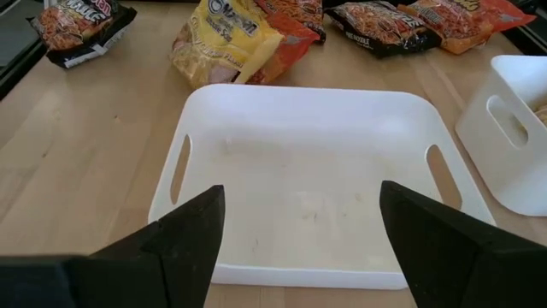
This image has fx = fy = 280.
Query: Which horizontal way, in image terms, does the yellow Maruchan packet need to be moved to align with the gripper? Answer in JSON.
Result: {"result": "right"}
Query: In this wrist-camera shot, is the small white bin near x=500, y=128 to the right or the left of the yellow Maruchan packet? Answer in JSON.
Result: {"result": "right"}
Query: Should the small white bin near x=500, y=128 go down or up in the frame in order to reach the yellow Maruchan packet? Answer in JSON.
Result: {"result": "up"}
